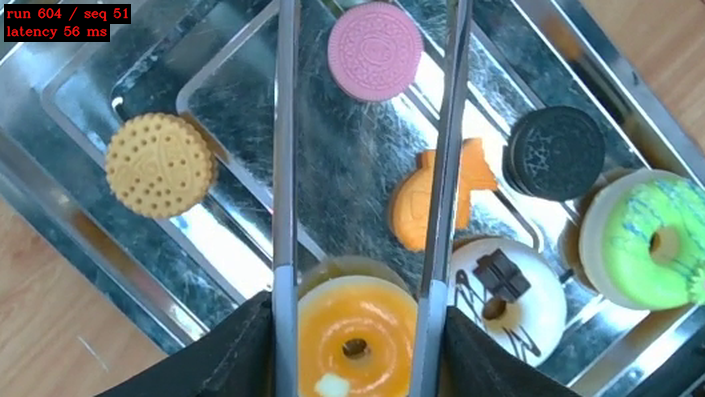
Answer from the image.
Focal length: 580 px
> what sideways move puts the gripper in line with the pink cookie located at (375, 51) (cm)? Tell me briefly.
It's 0.4 cm to the right.
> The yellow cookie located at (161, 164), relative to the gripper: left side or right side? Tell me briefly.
Going by the photo, left.
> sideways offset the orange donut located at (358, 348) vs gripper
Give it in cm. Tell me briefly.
Maybe 0.2 cm to the left.
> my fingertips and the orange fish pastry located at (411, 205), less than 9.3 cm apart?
No.
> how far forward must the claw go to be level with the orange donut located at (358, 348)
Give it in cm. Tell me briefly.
Approx. 5.4 cm.
